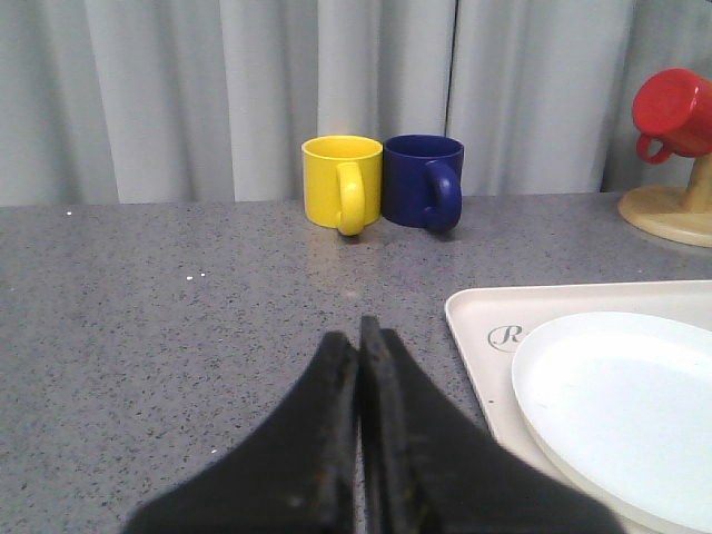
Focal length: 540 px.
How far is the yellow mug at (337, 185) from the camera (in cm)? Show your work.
Real size ≈ 8.5 cm
Endpoints: (304, 185), (381, 185)
Size in the image = 381 - 304 = 77 px
Distance = focal length × real size / size in the image = 540 × 8.5 / 77 = 59.6 cm
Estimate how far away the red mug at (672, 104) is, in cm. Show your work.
Real size ≈ 7.8 cm
Endpoints: (672, 69), (672, 152)
Size in the image = 152 - 69 = 83 px
Distance = focal length × real size / size in the image = 540 × 7.8 / 83 = 50.7 cm
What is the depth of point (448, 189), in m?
0.54
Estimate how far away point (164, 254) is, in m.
0.55
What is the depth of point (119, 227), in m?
0.60
